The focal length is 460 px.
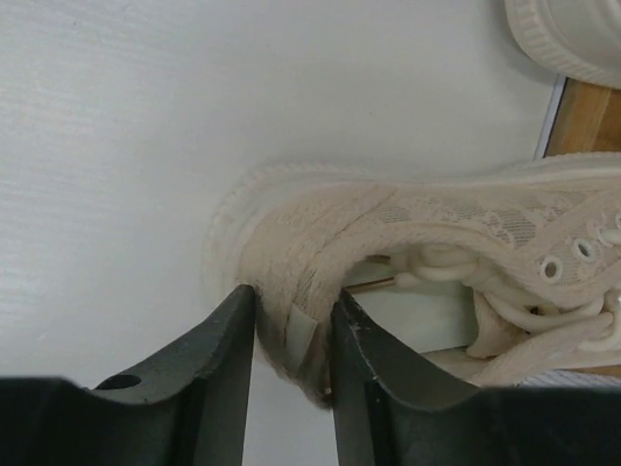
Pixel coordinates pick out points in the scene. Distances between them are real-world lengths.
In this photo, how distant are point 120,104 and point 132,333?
0.314 feet

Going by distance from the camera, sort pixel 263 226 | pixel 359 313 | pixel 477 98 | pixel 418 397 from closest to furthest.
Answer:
pixel 418 397 < pixel 359 313 < pixel 263 226 < pixel 477 98

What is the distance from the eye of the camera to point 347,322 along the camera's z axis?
108 millimetres

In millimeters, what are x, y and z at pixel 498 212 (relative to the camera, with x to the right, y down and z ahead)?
(62, -7, 152)

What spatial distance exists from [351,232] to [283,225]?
0.89 inches

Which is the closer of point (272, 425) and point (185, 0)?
point (185, 0)

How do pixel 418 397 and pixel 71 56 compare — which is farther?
pixel 71 56

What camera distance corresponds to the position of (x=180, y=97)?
0.599ft

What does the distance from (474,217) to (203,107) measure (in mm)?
114

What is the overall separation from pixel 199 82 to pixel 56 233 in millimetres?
83

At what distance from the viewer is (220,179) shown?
0.634 ft

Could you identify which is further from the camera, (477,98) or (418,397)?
(477,98)

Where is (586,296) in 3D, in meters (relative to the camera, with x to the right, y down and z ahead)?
(0.095, 0.022, 0.158)

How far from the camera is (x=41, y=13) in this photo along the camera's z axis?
0.16m

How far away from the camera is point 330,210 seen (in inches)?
5.74

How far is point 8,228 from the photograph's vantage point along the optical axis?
0.569 ft

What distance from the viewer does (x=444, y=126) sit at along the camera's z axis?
219 millimetres

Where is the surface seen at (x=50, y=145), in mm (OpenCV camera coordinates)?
(-100, -34, 172)

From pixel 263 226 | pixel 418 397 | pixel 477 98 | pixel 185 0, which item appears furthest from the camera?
pixel 477 98

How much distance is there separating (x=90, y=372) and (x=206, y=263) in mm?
68

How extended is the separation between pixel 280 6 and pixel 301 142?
0.06 meters

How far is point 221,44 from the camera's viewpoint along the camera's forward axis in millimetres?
183

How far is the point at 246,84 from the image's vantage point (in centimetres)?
18.9
